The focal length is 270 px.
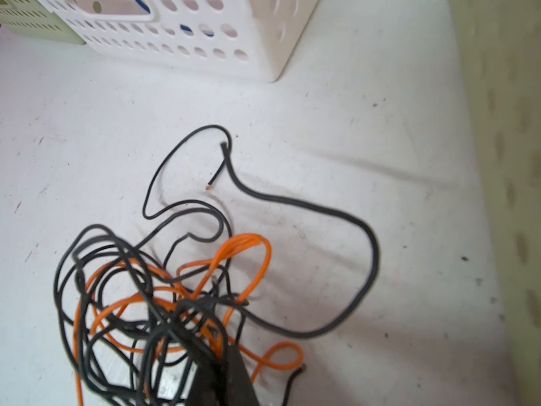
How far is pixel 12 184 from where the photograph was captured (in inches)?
8.45

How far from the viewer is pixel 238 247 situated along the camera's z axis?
130 mm

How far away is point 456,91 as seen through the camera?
5.23 inches

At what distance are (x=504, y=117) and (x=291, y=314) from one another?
0.308ft

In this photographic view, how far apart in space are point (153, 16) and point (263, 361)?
0.169 m

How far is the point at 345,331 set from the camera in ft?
0.371

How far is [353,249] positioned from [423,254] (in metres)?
0.024

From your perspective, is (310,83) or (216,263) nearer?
(216,263)

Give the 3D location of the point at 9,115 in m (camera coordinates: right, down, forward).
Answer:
(-0.301, -0.096, 0.258)

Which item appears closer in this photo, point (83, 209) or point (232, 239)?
point (232, 239)

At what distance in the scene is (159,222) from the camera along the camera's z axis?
0.505 ft

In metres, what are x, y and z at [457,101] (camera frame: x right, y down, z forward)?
(0.076, -0.040, 0.132)

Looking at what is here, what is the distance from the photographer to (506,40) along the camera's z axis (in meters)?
0.090

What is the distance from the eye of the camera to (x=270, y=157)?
147 mm

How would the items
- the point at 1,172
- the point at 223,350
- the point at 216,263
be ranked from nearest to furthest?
1. the point at 223,350
2. the point at 216,263
3. the point at 1,172

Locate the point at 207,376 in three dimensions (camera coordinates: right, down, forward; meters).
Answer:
(-0.019, 0.047, 0.075)

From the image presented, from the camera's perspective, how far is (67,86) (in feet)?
0.773

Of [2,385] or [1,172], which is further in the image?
[1,172]

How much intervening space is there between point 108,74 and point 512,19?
0.254 metres

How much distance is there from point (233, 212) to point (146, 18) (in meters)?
0.111

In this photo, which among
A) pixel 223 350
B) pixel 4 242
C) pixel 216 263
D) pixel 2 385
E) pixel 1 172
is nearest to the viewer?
pixel 223 350

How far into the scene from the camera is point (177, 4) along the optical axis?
0.123 meters
